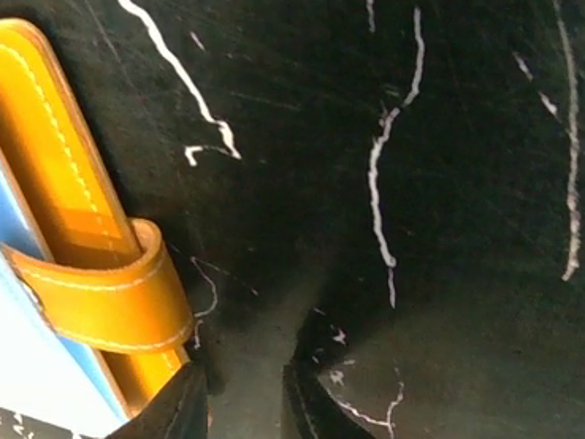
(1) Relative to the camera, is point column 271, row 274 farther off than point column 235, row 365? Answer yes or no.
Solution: No
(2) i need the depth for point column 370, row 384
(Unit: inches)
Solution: 6 inches
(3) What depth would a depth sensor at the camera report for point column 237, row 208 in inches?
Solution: 5 inches
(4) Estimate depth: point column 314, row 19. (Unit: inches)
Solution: 4 inches
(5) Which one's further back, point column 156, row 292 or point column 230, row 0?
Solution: Point column 156, row 292
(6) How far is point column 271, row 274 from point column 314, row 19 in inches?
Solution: 2 inches
